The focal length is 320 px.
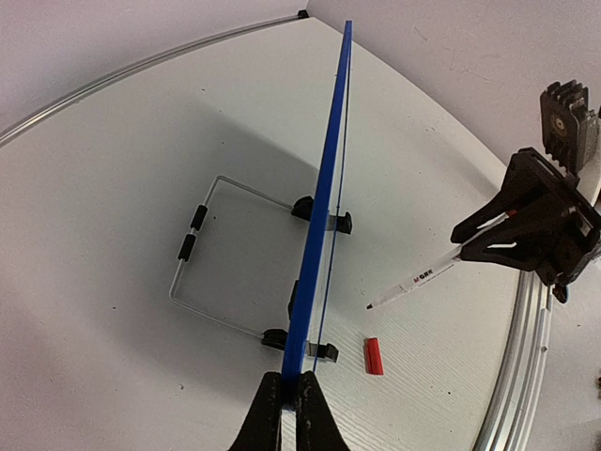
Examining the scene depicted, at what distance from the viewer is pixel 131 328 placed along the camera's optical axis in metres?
0.26

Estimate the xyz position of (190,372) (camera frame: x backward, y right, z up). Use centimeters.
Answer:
(-25.6, -9.2, -13.8)

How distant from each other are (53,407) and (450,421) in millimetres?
422

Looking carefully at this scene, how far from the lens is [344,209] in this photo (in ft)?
1.35

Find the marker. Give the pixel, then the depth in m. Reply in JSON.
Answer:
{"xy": [423, 276], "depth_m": 0.218}

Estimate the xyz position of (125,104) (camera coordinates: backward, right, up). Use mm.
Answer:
(-386, -234, 161)

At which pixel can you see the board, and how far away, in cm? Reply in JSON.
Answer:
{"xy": [321, 202], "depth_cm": 11.9}

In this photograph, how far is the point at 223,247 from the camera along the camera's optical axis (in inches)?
13.02

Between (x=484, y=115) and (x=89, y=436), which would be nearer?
(x=89, y=436)

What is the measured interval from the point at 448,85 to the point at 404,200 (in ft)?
1.38

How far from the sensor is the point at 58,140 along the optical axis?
32.6 cm

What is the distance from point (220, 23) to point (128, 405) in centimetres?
65.5

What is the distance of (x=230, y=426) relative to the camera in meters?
0.24

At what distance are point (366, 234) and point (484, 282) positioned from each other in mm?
221

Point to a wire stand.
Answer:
[188,247]

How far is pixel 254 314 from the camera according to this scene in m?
0.30

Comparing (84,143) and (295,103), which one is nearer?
(84,143)

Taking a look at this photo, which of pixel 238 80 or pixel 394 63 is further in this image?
pixel 394 63

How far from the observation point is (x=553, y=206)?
6.56 inches

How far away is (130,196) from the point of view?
32.4 cm
